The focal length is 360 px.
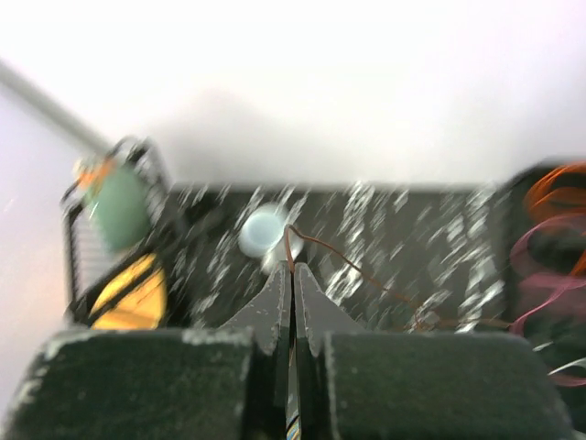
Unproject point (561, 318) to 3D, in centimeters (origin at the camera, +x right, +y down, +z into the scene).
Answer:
(34.5, 12.3, 46.1)

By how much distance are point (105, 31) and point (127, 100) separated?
5.71 inches

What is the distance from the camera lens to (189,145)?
71.5cm

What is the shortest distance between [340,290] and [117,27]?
1.712 ft

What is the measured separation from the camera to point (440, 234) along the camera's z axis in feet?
2.007

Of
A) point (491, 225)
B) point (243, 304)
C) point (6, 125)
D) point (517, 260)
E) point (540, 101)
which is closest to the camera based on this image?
point (243, 304)

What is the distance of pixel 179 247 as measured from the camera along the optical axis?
32.60 inches

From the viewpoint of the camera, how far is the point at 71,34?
511 mm

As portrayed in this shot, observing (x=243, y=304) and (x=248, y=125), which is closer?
(x=243, y=304)

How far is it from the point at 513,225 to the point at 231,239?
1.740 ft

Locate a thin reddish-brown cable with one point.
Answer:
(366, 277)

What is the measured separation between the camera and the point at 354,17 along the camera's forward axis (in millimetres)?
391

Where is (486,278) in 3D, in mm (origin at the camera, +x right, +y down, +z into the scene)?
(295, 84, 553)

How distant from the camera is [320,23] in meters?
0.406

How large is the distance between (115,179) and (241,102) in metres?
0.219

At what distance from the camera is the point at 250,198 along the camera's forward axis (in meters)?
0.816

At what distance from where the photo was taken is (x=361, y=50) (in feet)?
1.400

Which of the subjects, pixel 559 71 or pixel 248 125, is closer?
pixel 559 71
